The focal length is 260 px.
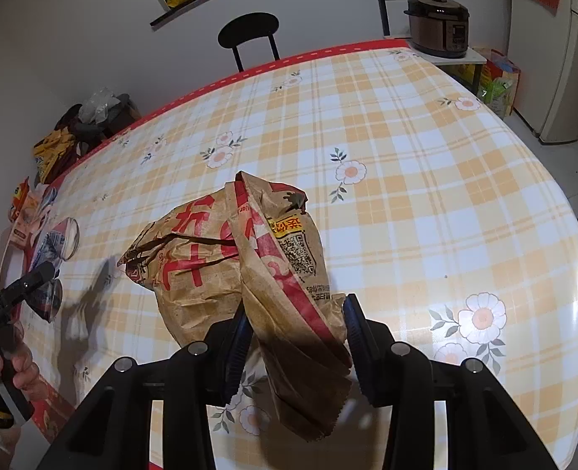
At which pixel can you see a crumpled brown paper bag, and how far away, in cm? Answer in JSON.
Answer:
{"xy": [231, 260], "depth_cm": 12.7}

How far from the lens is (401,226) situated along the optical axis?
0.200 m

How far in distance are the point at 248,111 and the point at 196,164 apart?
115 millimetres

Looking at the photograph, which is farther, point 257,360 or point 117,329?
point 117,329

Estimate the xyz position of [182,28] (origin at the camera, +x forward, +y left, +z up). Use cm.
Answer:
(83.6, 51.0, 96.2)

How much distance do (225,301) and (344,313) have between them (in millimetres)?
58

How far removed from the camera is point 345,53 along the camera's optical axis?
369 mm

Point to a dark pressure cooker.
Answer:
(439,24)

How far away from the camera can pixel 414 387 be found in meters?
0.056

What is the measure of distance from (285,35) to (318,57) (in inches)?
34.22

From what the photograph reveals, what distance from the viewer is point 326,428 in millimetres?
91

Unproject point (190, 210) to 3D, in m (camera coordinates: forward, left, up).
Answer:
(0.139, 0.056, 0.014)

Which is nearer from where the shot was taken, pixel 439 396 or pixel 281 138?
pixel 439 396

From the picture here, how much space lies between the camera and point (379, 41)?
0.364m

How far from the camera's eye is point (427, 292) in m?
0.169

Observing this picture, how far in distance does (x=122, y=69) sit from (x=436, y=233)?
150.8 centimetres

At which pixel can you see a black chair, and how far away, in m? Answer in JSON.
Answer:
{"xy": [248, 35], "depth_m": 0.735}

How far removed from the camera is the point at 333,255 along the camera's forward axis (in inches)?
8.26

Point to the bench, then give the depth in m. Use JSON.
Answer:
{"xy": [402, 156], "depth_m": 0.230}

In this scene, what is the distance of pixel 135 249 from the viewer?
143 millimetres

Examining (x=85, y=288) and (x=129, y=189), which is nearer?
(x=85, y=288)
